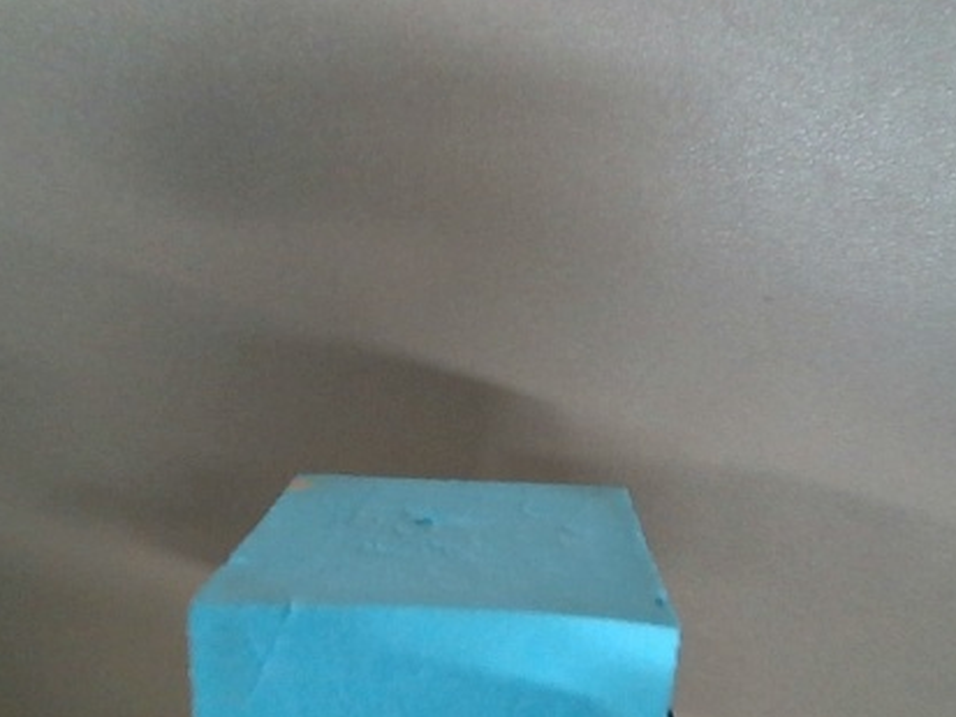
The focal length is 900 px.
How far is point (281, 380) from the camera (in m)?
0.222
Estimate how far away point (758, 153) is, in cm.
19.7
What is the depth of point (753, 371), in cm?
21.1
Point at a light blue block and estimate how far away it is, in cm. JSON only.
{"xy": [434, 664], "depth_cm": 10.9}
